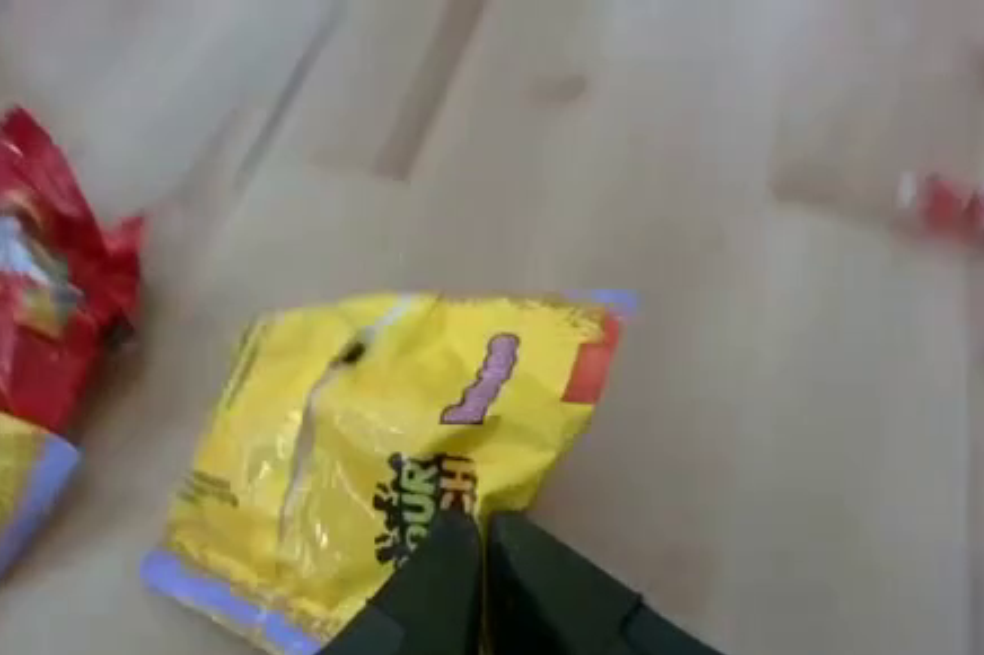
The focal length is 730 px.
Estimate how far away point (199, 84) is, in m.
0.22
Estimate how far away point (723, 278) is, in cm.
16.6
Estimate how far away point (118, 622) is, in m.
0.14
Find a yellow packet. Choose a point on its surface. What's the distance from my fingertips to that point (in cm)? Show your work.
Where the fingertips would meet: at (485, 541), depth ≈ 11.0 cm
Yellow packet: at (407, 403), depth ≈ 12.0 cm
Forward = object depth - fingertip depth = 12.0 - 11.0 = 1.0 cm
Right of the fingertips ≈ -1.2 cm
Down from the fingertips ≈ -2.1 cm
Distance = sqrt(forward^2 + right^2 + down^2) = sqrt(1.0^2 + (-1.2)^2 + (-2.1)^2) = 2.6 cm
